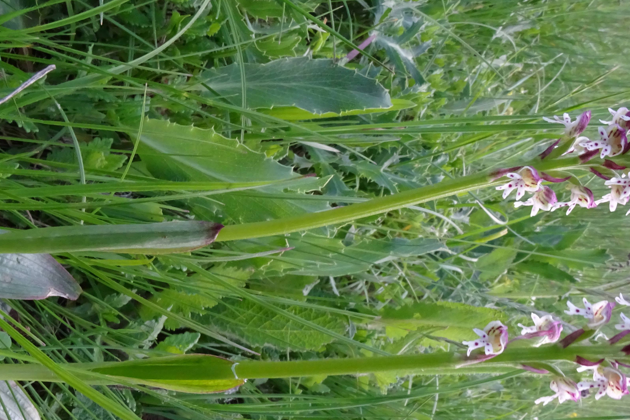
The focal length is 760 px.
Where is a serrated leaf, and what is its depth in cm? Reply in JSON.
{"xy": [297, 85], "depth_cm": 22.2}
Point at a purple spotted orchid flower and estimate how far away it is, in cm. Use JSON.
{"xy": [627, 162], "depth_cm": 15.7}
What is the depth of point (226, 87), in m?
0.22
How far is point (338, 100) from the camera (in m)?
0.22
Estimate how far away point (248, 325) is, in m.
0.24
